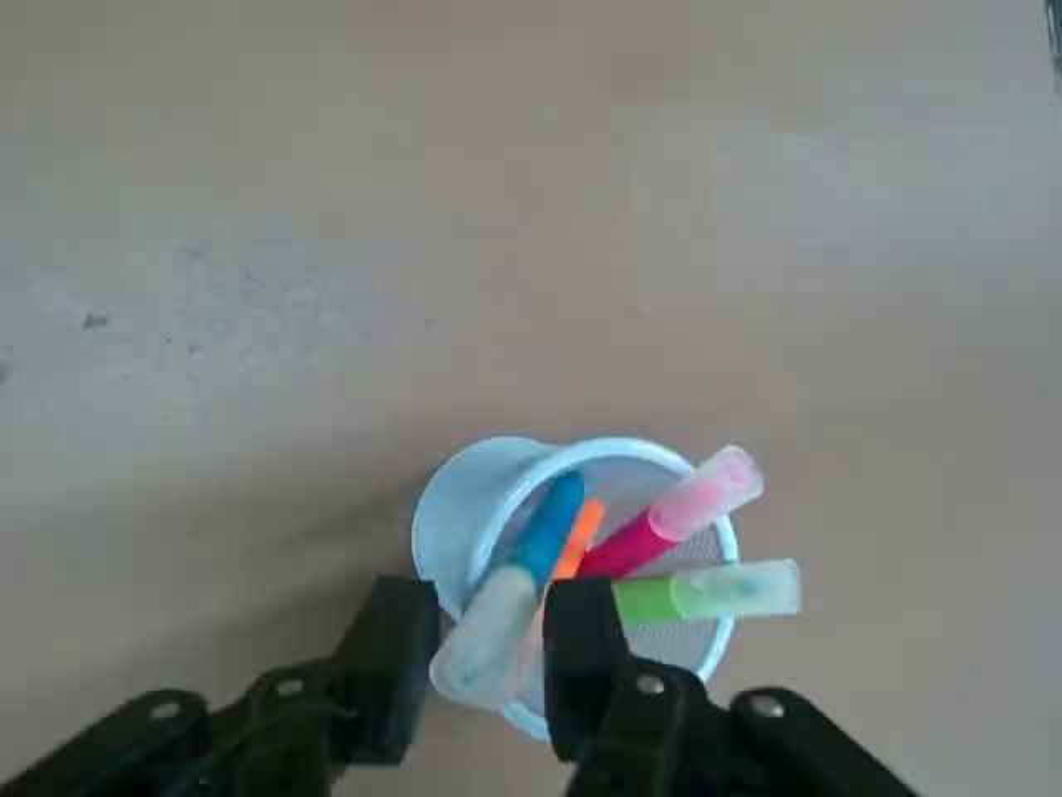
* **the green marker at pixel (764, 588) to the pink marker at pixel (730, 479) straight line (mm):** 33
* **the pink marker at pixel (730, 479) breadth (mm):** 15
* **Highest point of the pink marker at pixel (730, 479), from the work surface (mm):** 110
